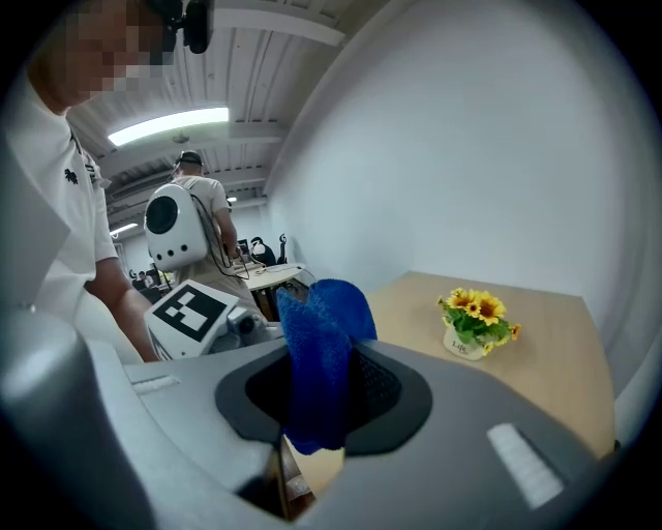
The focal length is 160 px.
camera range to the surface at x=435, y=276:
78.7cm
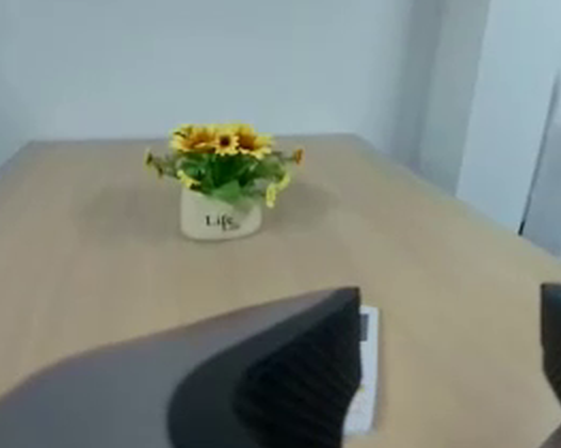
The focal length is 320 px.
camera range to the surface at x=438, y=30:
86.0cm
